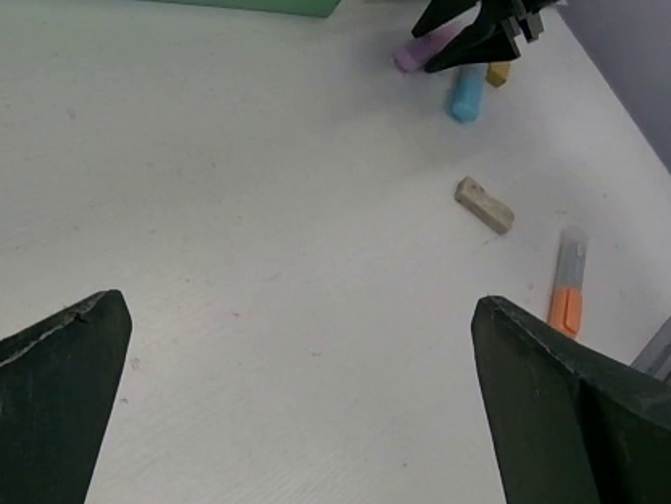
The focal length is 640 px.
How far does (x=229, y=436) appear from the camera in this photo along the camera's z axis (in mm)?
340

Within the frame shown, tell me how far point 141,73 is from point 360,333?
0.718 feet

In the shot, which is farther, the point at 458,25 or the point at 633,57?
the point at 633,57

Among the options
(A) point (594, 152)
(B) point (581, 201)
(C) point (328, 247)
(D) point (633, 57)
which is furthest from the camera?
(D) point (633, 57)

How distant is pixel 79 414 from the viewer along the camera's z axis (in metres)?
0.124

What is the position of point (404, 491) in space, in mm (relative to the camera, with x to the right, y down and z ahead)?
(41, 144, 385)

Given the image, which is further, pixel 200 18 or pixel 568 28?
pixel 568 28

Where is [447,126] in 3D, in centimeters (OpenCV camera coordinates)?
(9.7, -10.8, 54.8)

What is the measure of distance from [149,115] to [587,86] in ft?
1.733

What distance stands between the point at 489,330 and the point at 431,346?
309 mm

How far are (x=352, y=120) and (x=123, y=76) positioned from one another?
17.5 centimetres

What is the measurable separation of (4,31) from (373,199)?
0.859 feet

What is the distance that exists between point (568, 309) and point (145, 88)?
36.0 centimetres

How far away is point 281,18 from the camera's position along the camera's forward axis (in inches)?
19.32

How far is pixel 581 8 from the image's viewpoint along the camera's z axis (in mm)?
788

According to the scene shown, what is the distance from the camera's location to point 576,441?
0.297 ft

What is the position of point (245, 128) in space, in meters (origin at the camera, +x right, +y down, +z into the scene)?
(-0.061, -0.084, 0.429)

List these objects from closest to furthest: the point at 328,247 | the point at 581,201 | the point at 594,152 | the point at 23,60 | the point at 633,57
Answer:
the point at 23,60 < the point at 328,247 < the point at 581,201 < the point at 594,152 < the point at 633,57

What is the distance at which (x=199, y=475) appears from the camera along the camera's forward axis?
0.324m

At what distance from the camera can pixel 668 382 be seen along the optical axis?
0.573 m

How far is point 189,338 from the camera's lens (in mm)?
349

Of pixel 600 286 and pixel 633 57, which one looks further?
pixel 633 57

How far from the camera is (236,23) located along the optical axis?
1.519ft
